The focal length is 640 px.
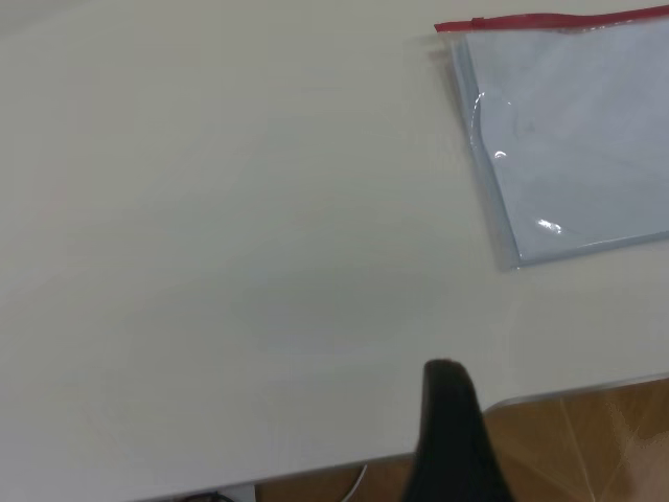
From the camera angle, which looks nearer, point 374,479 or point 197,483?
point 197,483

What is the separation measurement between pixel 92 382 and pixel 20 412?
0.179ft

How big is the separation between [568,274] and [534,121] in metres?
0.14

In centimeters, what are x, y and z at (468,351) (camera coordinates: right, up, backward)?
(9.5, -7.0, -48.2)

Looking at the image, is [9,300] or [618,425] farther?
[618,425]

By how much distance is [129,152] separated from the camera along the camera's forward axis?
56.6 cm

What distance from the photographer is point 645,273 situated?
1.644ft

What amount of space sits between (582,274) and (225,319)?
0.923 feet

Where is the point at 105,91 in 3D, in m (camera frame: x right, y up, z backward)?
(-0.218, 0.154, -0.594)

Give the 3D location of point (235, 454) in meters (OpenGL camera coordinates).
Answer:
(-0.075, -0.139, -0.458)

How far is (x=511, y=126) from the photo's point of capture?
1.816ft

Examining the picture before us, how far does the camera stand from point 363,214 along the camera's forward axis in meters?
0.53

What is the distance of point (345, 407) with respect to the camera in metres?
0.47

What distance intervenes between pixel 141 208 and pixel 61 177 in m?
0.08

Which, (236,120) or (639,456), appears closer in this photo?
(236,120)

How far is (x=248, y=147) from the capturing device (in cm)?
56.3

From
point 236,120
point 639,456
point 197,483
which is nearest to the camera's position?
point 197,483

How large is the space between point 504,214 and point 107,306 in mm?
327

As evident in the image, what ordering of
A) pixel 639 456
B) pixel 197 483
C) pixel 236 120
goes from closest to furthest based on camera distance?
pixel 197 483 < pixel 236 120 < pixel 639 456

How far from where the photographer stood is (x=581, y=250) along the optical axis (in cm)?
51.0

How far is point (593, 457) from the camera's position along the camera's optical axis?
116.5 cm

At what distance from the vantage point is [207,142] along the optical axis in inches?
22.35

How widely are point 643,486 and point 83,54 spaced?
111.9 cm
